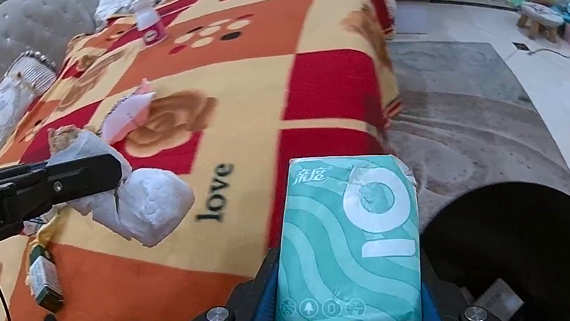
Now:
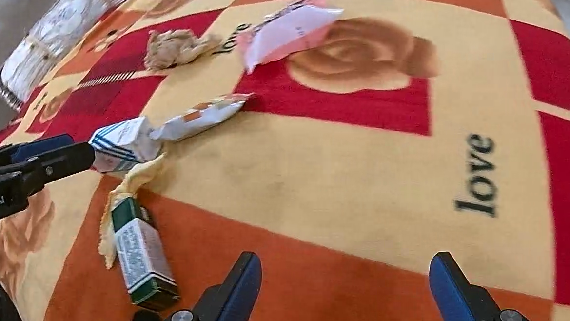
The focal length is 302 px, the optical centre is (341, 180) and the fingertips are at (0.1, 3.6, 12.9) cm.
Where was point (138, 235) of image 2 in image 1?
[40, 265]
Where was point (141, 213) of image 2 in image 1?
[44, 254]
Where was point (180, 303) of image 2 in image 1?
[64, 306]
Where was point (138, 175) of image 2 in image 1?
[43, 232]
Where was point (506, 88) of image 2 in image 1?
[262, 118]
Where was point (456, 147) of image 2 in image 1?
[205, 177]
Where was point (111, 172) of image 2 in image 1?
[33, 234]
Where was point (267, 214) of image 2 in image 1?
[102, 243]
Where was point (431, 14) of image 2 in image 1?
[228, 72]
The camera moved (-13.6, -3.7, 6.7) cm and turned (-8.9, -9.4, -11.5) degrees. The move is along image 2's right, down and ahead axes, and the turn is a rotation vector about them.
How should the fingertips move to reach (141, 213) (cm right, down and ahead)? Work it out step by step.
Match in image 1: (44, 254)
Lens distortion: large, but it mostly cancels out here
Without the rotation = (44, 254) rotated by (8.9, 9.4, 11.5) degrees = (128, 152)
Shift in y = 152 - 213 = -61 px
Pixels from centre = 152 - 180 = -28 px
Depth = (focal length * move down - pixels from centre * move ahead) / shift = (302 * (-3.7) - (-28) * 6.7) / (-61) = (-1117.4 - (-187.6)) / (-61) = -929.8 / (-61) = 15.2 cm
Right of the camera ≈ -12.0 cm
Down from the camera ≈ 2.0 cm
From the fingertips = (right, down, depth) - fingertips = (-12.0, 2.0, 15.2) - (0.1, 3.6, 12.9) = (-12.1, -1.6, 2.3) cm
If I closed now, would that point be between the fingertips? no
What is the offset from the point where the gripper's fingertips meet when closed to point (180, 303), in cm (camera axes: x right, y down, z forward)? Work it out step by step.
Match in image 1: (64, 306)
Lens distortion: too large to triangulate
Estimated depth ≈ 14.5 cm
Right of the camera ≈ -9.2 cm
Down from the camera ≈ 7.0 cm
From the fingertips = (right, down, depth) - fingertips = (-9.2, 7.0, 14.5) - (0.1, 3.6, 12.9) = (-9.3, 3.4, 1.6) cm
If I closed now, would that point be between the fingertips? no
